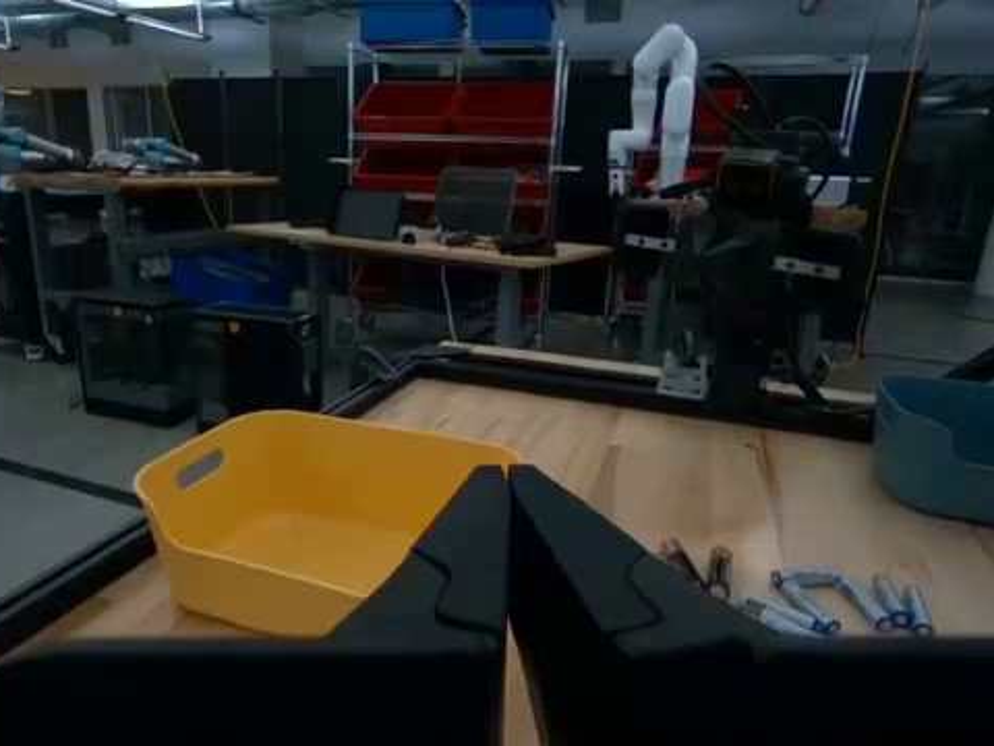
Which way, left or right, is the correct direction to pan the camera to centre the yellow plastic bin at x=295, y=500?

left

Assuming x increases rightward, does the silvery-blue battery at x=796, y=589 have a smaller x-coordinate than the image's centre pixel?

no

